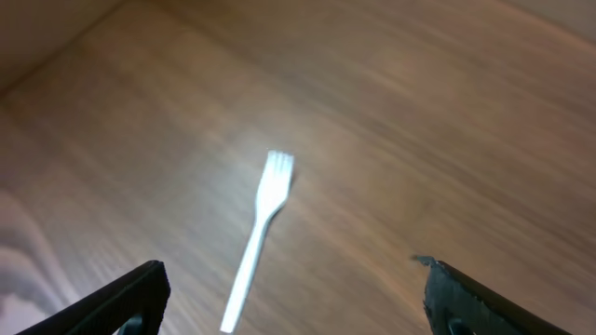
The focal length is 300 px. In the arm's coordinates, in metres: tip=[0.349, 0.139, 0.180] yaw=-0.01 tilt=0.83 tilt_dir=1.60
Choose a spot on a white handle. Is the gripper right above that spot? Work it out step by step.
White handle: pixel (245, 274)
Going straight down, the gripper lands at: (306, 281)
Offset right in the image ≈ -0.057 m
Offset up in the image ≈ 0.005 m
Image right, in the arm's axes = (cos(yaw), sin(yaw)) = (cos(-0.01), sin(-0.01)) = (1.000, -0.010)
Image up, in the arm's axes = (-sin(yaw), cos(yaw)) = (0.010, 1.000)
Move = offset right · image right + offset up · image up = -0.057 · (1.000, -0.010) + 0.005 · (0.010, 1.000) = (-0.057, 0.006) m
New position = tip + move = (0.349, 0.139) + (-0.057, 0.006) = (0.292, 0.145) m
Distance to move = √((-0.057)² + 0.006²) = 0.057 m
Lined up (within 0.02 m)? 0.057 ≥ 0.02, so no
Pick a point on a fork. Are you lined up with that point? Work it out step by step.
Fork: pixel (274, 186)
Going straight down, the gripper lands at: (306, 281)
Offset right in the image ≈ -0.033 m
Offset up in the image ≈ 0.091 m
Image right, in the arm's axes = (cos(yaw), sin(yaw)) = (cos(-0.01), sin(-0.01)) = (1.000, -0.010)
Image up, in the arm's axes = (-sin(yaw), cos(yaw)) = (0.010, 1.000)
Move = offset right · image right + offset up · image up = -0.033 · (1.000, -0.010) + 0.091 · (0.010, 1.000) = (-0.032, 0.091) m
New position = tip + move = (0.349, 0.139) + (-0.032, 0.091) = (0.317, 0.230) m
Distance to move = √((-0.032)² + 0.091²) = 0.096 m
Lined up (within 0.02 m)? 0.096 ≥ 0.02, so no
